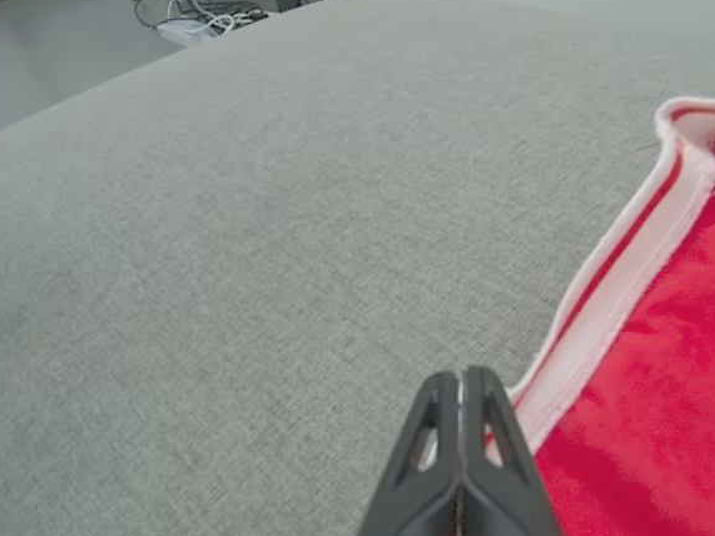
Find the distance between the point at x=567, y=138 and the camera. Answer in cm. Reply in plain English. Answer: The distance between the lens and the point at x=567, y=138 is 27.6 cm.
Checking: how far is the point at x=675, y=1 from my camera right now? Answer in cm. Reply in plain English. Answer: From the viewpoint of this photo, the point at x=675, y=1 is 63.0 cm away.
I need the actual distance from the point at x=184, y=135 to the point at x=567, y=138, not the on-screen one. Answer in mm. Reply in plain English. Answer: The estimated distance from the point at x=567, y=138 to the point at x=184, y=135 is 210 mm.
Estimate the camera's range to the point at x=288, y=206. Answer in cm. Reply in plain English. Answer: The camera sees the point at x=288, y=206 at a depth of 27.6 cm.
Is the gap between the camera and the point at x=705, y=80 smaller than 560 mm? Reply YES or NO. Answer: YES.
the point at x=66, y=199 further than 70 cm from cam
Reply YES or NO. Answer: NO.
